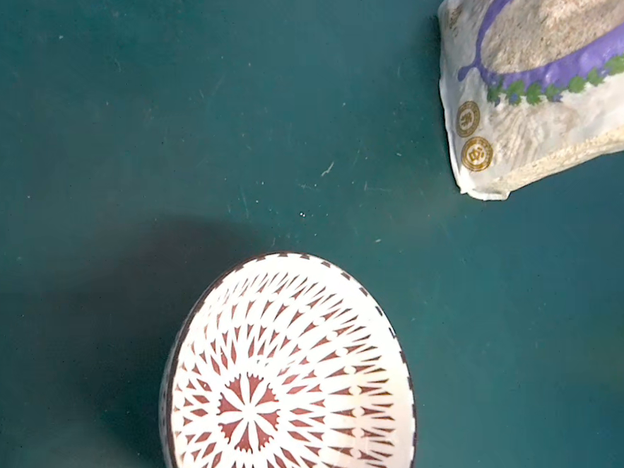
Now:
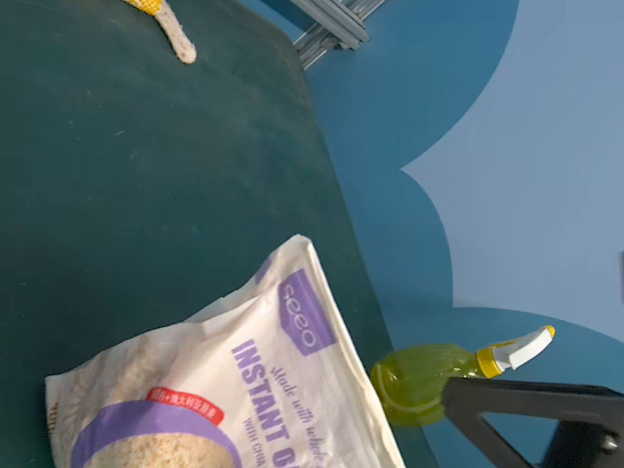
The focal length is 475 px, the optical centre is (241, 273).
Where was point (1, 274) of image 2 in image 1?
[384, 142]
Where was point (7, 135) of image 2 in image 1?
[380, 7]
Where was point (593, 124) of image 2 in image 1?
out of view
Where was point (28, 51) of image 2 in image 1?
out of view
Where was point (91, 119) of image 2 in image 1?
out of view
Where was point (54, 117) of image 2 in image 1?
out of view
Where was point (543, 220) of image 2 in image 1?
out of view
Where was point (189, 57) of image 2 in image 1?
out of view
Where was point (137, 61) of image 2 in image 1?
out of view
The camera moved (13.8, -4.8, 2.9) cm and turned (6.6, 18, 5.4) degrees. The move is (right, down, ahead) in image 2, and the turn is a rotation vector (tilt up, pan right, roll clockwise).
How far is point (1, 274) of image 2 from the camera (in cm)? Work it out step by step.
In image 1: (384, 142)
Lens distortion: small, but non-square pixels can throw off triangulation
Estimated depth ≈ 30.1 cm
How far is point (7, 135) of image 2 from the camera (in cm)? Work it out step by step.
In image 1: (380, 7)
Lens distortion: small, but non-square pixels can throw off triangulation
Estimated depth ≈ 33.6 cm
